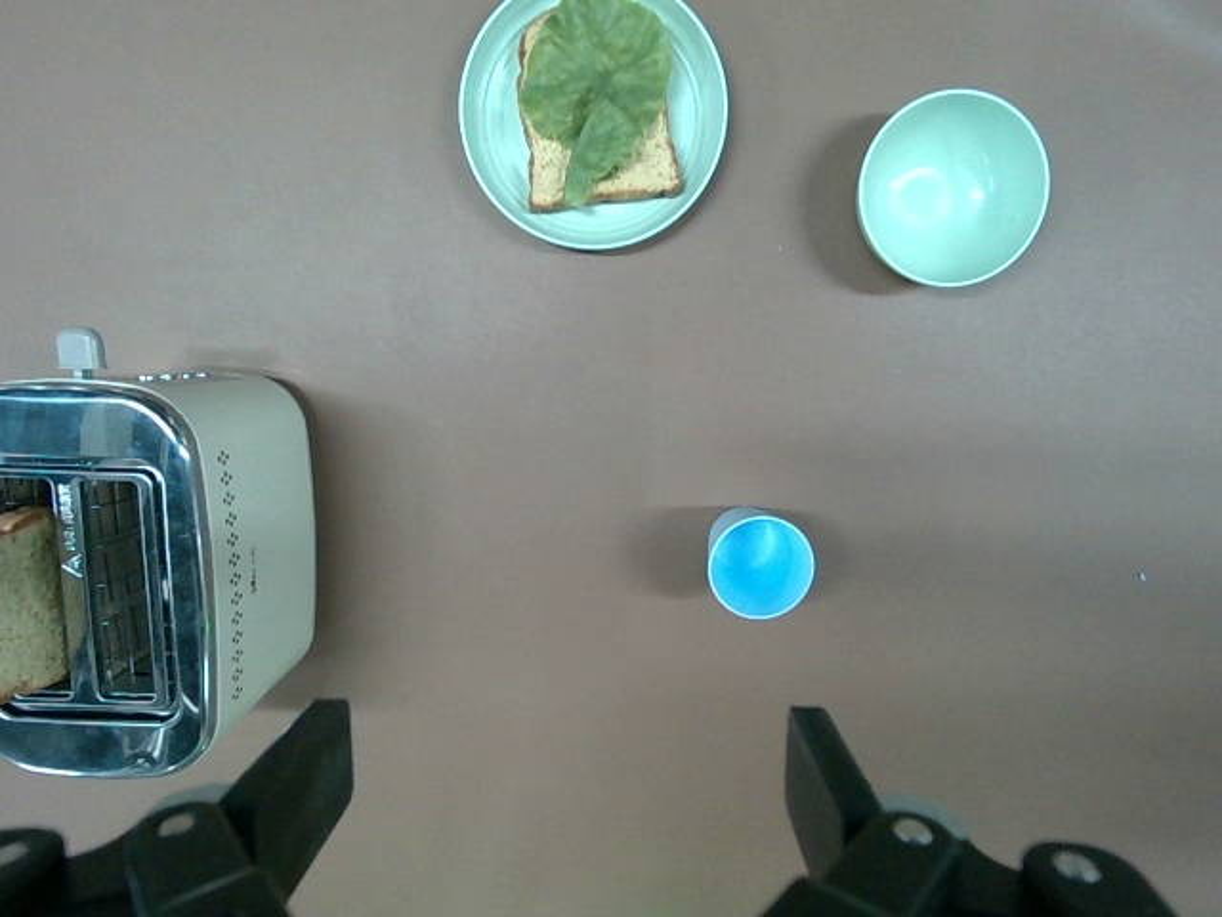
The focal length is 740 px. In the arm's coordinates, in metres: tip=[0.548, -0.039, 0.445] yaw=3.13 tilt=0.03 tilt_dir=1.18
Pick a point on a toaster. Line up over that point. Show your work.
Toaster: at (172, 476)
Where the gripper would land: (611, 478)
Gap right in the picture: about -0.255 m
Gap up in the picture: about 0.029 m
Picture right, in the arm's axes = (cos(yaw), sin(yaw)) = (cos(3.13), sin(3.13)) = (-1.000, 0.012)
Picture up, in the arm's axes = (-sin(yaw), cos(yaw)) = (-0.012, -1.000)
Move = gap right * picture right + gap up * picture up = -0.255 * (-1.000, 0.012) + 0.029 * (-0.012, -1.000) = (0.255, -0.032) m
New position = tip + move = (0.548, -0.039) + (0.255, -0.032) = (0.803, -0.071) m
Length of the move = sqrt(0.255^2 + (-0.032)^2) = 0.257 m
Lined up before moving (within 0.02 m)? 0.257 >= 0.02, so no
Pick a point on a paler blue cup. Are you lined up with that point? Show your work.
Paler blue cup: at (760, 558)
Where the gripper would land: (611, 478)
Gap right in the picture: about 0.119 m
Gap up in the picture: about -0.065 m
Picture right, in the arm's axes = (cos(yaw), sin(yaw)) = (cos(3.13), sin(3.13)) = (-1.000, 0.012)
Picture up, in the arm's axes = (-sin(yaw), cos(yaw)) = (-0.012, -1.000)
Move = gap right * picture right + gap up * picture up = 0.119 * (-1.000, 0.012) + (-0.065) * (-0.012, -1.000) = (-0.118, 0.066) m
New position = tip + move = (0.548, -0.039) + (-0.118, 0.066) = (0.430, 0.027) m
Length of the move = sqrt((-0.118)^2 + 0.066^2) = 0.135 m
Lined up (within 0.02 m)? 0.135 >= 0.02, so no
